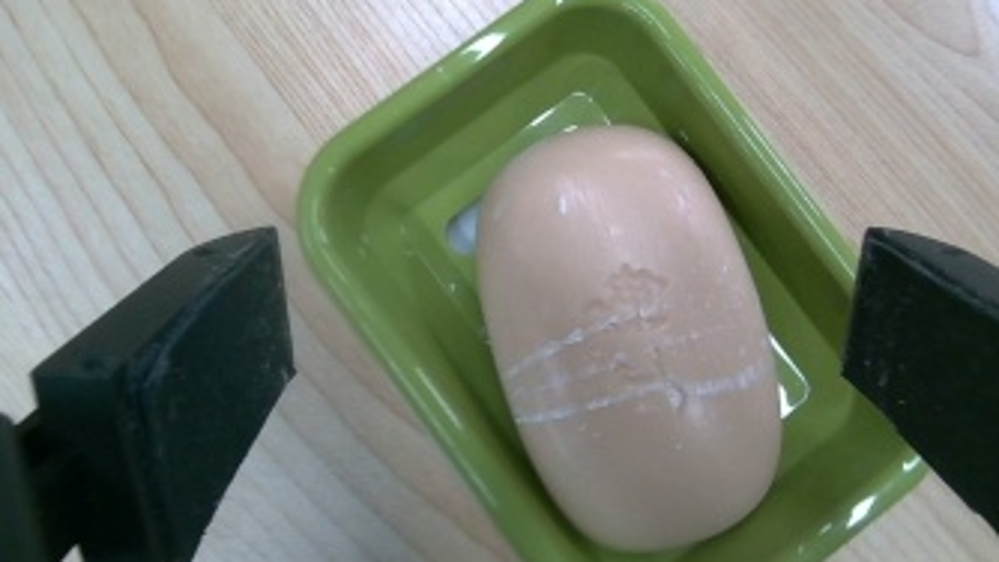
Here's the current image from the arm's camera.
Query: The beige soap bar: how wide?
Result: 0.06 m
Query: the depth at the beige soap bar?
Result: 0.13 m or so.
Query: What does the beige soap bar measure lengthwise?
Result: About 0.09 m, I think.
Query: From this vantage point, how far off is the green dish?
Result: 0.16 m from the camera.
